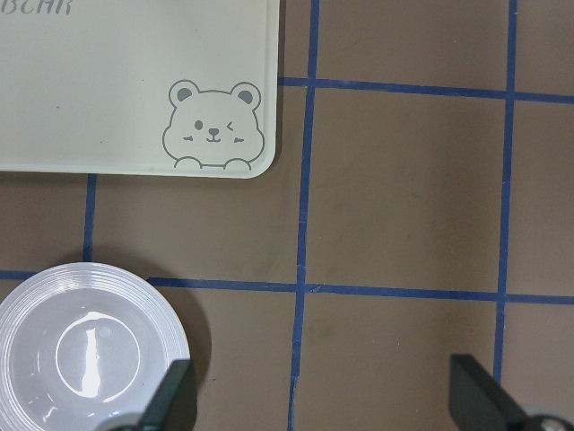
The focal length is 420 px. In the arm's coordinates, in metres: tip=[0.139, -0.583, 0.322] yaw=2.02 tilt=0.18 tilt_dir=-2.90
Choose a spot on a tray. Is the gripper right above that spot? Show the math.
Tray: at (146, 87)
Where the gripper would land: (290, 284)
Gap right in the image ≈ -0.160 m
Gap up in the image ≈ 0.229 m
Image right, in the arm's axes = (cos(yaw), sin(yaw)) = (cos(2.02), sin(2.02)) = (-0.434, 0.901)
Image up, in the arm's axes = (-sin(yaw), cos(yaw)) = (-0.901, -0.434)
Move = gap right × image right + gap up × image up = -0.160 × (-0.434, 0.901) + 0.229 × (-0.901, -0.434) = (-0.137, -0.244) m
Target = tip + move = (0.139, -0.583) + (-0.137, -0.244) = (0.002, -0.827) m
Length of the move = √((-0.137)² + (-0.244)²) = 0.280 m
Lined up (within 0.02 m)? 0.280 ≥ 0.02, so no
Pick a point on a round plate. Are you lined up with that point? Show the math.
Round plate: at (92, 338)
Where the gripper would land: (290, 284)
Gap right in the image ≈ -0.225 m
Gap up in the image ≈ -0.055 m
Image right, in the arm's axes = (cos(yaw), sin(yaw)) = (cos(2.02), sin(2.02)) = (-0.434, 0.901)
Image up, in the arm's axes = (-sin(yaw), cos(yaw)) = (-0.901, -0.434)
Move = gap right × image right + gap up × image up = -0.225 × (-0.434, 0.901) + (-0.055) × (-0.901, -0.434) = (0.147, -0.179) m
Target = tip + move = (0.139, -0.583) + (0.147, -0.179) = (0.286, -0.762) m
Length of the move = √(0.147² + (-0.179)²) = 0.232 m
Lined up (within 0.02 m)? 0.232 ≥ 0.02, so no
